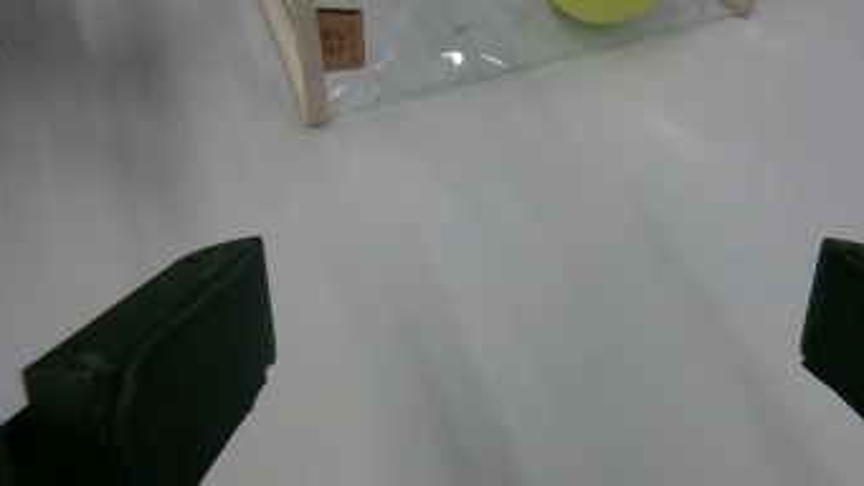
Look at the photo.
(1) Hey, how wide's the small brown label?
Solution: 0.6 inches.
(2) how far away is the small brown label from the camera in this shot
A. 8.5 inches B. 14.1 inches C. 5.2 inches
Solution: A
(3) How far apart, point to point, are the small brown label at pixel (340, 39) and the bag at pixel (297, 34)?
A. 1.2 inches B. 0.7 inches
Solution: B
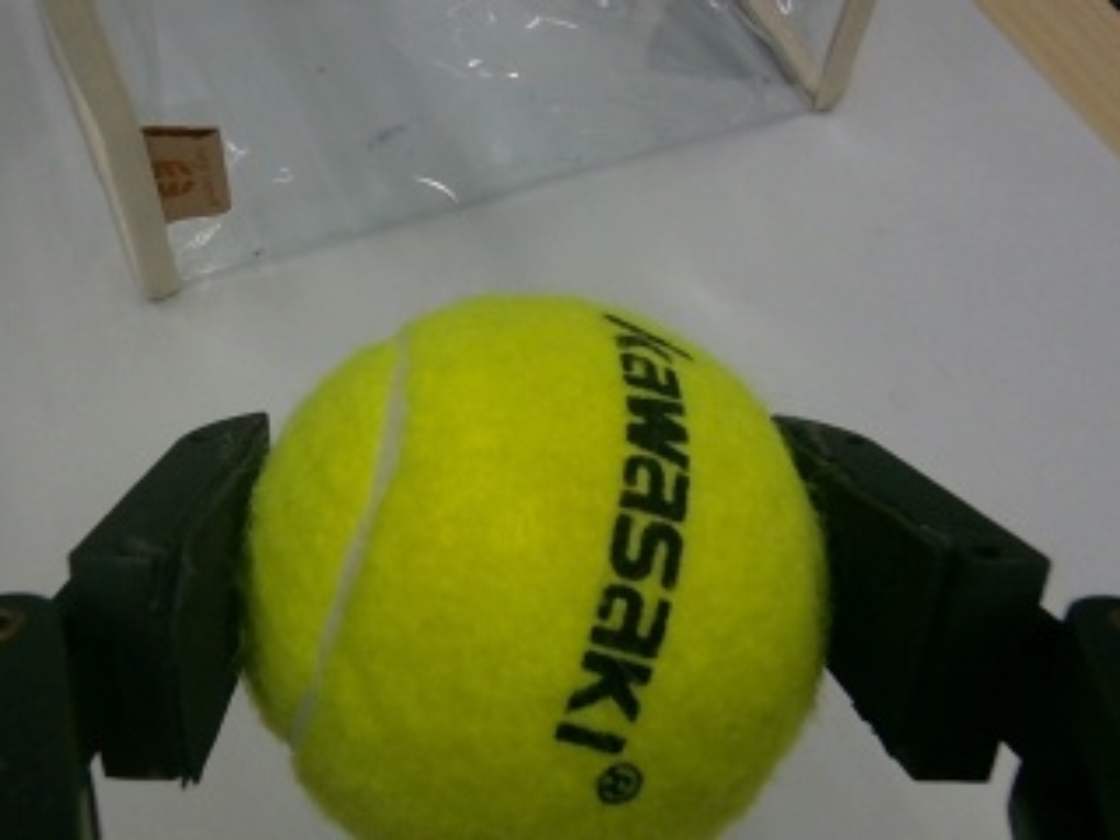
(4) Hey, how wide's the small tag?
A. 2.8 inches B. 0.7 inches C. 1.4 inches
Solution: B
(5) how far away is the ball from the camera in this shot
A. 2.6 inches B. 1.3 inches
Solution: A
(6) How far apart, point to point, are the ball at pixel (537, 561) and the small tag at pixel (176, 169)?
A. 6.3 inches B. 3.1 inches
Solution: A
